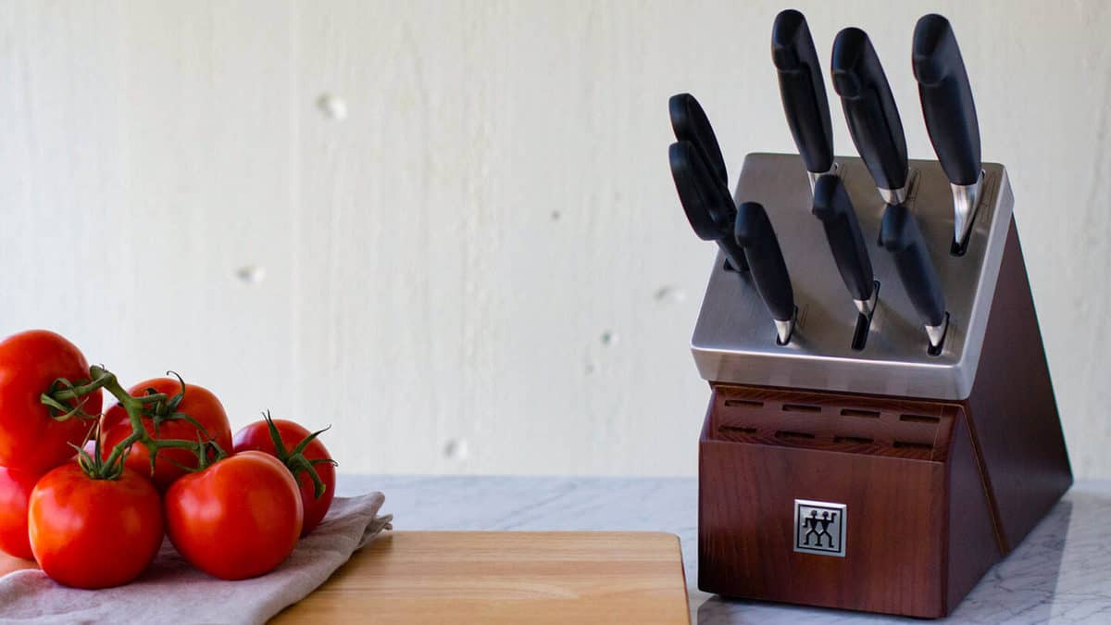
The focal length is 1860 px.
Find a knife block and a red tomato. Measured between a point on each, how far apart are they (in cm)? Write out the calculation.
Knife block: pixel (872, 415), depth ≈ 89.8 cm
Red tomato: pixel (235, 516), depth ≈ 90.0 cm
Difference across the image ≈ 31.2 cm
Depth difference = 90.0 - 89.8 = 0.2 cm
Straight-line distance = √(difference across the image² + depth difference²) = √(31.2² + 0.2²) = 31.2 cm
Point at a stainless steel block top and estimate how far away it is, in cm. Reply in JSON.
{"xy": [833, 307], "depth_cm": 91.1}
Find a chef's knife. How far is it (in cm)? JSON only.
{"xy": [949, 115], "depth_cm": 84.8}
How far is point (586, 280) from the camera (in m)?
1.311
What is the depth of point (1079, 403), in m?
1.264
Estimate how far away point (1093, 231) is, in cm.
123.4
